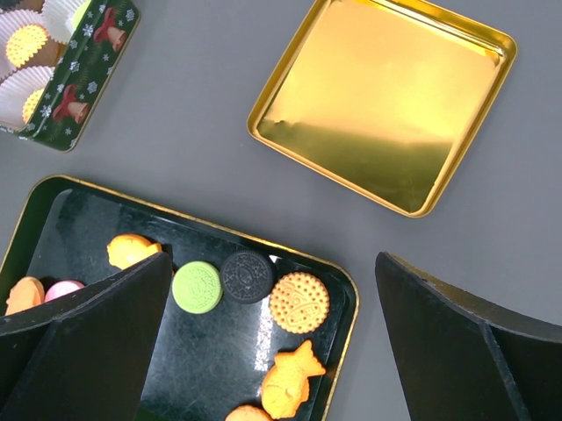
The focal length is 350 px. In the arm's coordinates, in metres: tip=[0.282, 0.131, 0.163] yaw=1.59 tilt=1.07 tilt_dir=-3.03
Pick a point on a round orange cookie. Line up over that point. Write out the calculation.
Round orange cookie: at (299, 303)
Spot straight below the gripper: (302, 269)
Offset right in the image ≈ -0.002 m
Offset up in the image ≈ -0.028 m
Image right, in the arm's axes = (cos(yaw), sin(yaw)) = (cos(1.59), sin(1.59)) = (-0.019, 1.000)
Image up, in the arm's axes = (-sin(yaw), cos(yaw)) = (-1.000, -0.019)
Move = offset right × image right + offset up × image up = -0.002 × (-0.019, 1.000) + (-0.028) × (-1.000, -0.019) = (0.028, -0.001) m
Goal = tip + move = (0.282, 0.131) + (0.028, -0.001) = (0.310, 0.130) m
Distance to move = √(0.028² + (-0.001)²) = 0.028 m
Lined up already (within 0.02 m)? 0.028 ≥ 0.02, so no
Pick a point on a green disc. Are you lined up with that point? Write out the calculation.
Green disc: at (196, 285)
Spot straight below the gripper: (302, 269)
Offset right in the image ≈ -0.090 m
Offset up in the image ≈ -0.014 m
Image right, in the arm's axes = (cos(yaw), sin(yaw)) = (cos(1.59), sin(1.59)) = (-0.019, 1.000)
Image up, in the arm's axes = (-sin(yaw), cos(yaw)) = (-1.000, -0.019)
Move = offset right × image right + offset up × image up = -0.090 × (-0.019, 1.000) + (-0.014) × (-1.000, -0.019) = (0.016, -0.090) m
Goal = tip + move = (0.282, 0.131) + (0.016, -0.090) = (0.298, 0.041) m
Distance to move = √(0.016² + (-0.090)²) = 0.091 m
Lined up (within 0.02 m)? 0.091 ≥ 0.02, so no
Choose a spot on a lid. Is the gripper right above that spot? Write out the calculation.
Lid: at (378, 96)
Spot straight below the gripper: (302, 269)
Offset right in the image ≈ 0.068 m
Offset up in the image ≈ 0.148 m
Image right, in the arm's axes = (cos(yaw), sin(yaw)) = (cos(1.59), sin(1.59)) = (-0.019, 1.000)
Image up, in the arm's axes = (-sin(yaw), cos(yaw)) = (-1.000, -0.019)
Move = offset right × image right + offset up × image up = 0.068 × (-0.019, 1.000) + 0.148 × (-1.000, -0.019) = (-0.149, 0.065) m
Goal = tip + move = (0.282, 0.131) + (-0.149, 0.065) = (0.133, 0.196) m
Distance to move = √((-0.149)² + 0.065²) = 0.163 m
Lined up (within 0.02 m)? 0.163 ≥ 0.02, so no
